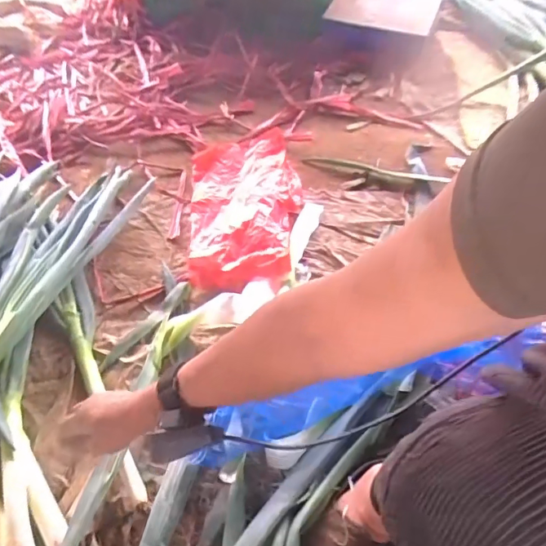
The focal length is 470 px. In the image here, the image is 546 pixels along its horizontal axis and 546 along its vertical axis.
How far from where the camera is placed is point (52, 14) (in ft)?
4.803

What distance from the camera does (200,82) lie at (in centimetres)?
127.4

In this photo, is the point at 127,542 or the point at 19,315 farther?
the point at 19,315

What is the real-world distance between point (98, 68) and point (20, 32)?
26.0 centimetres

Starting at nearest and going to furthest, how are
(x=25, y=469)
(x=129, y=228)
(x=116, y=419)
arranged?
1. (x=116, y=419)
2. (x=25, y=469)
3. (x=129, y=228)

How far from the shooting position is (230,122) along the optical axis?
1167 mm

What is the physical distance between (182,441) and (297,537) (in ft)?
0.705

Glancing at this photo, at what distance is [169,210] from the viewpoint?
38.31 inches

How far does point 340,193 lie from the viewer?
1011 millimetres

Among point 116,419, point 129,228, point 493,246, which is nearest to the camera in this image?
point 493,246

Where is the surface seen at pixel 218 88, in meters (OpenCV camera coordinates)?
(-0.149, -0.481, 1.286)

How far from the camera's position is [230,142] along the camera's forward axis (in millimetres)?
1089

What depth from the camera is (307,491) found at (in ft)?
1.803

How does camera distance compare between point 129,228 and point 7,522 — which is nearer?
point 7,522

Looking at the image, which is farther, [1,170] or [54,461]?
[1,170]

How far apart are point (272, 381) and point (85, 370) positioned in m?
0.421

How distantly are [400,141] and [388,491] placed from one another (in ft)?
2.971

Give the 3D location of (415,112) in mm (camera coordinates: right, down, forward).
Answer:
(358, -404, 1283)

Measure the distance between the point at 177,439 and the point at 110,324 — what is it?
0.418 meters

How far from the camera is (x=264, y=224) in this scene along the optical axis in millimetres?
888

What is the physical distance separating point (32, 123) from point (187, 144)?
38.3cm

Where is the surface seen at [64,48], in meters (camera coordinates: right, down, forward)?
(-0.597, -0.631, 1.356)

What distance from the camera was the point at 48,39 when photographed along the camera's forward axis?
1373mm
